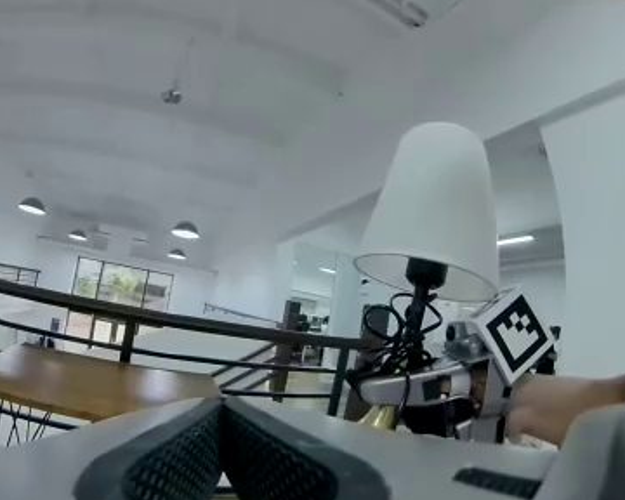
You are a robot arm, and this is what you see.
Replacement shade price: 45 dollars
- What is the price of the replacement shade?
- The replacement shade costs 45 dollars.
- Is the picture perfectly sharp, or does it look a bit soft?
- The picture looks a bit soft, with little fine detail.
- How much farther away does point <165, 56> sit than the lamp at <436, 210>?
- around 1.94 meters
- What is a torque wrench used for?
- Tightening bolts to a set torque
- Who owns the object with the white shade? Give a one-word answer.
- Unknown
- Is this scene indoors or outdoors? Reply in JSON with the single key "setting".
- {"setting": "indoors"}
